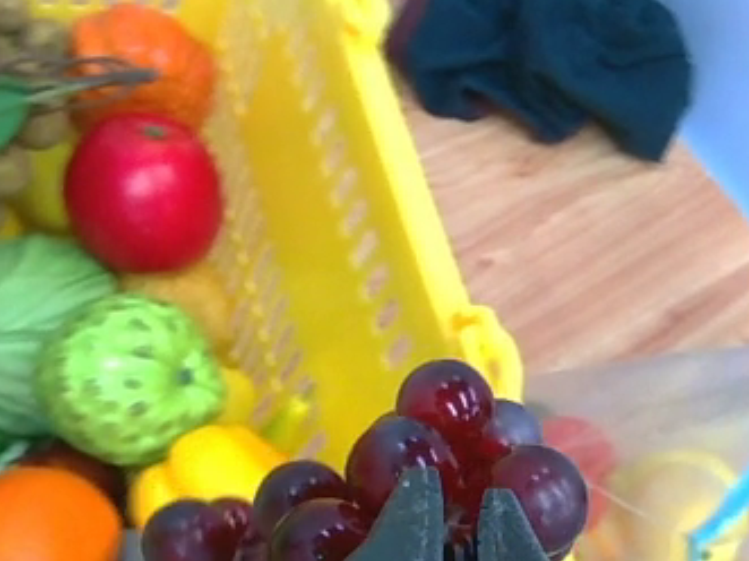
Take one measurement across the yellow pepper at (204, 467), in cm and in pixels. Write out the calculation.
Actual span ~ 6.3 cm
Edges: (132, 486), (275, 450)
Span in pixels = sqrt((275 - 132)**2 + (486 - 450)**2) = 147 px
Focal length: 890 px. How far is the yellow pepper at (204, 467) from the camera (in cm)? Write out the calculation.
Depth = focal length * actual span / span in pixels = 890 * 6.3 / 147 = 38.1 cm
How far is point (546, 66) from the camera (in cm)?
66.3
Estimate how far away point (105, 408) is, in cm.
35.8
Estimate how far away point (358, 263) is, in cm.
36.3
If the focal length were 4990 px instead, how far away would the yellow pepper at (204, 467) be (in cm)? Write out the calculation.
Depth = focal length * actual span / span in pixels = 4990 * 6.3 / 147 = 213.9 cm
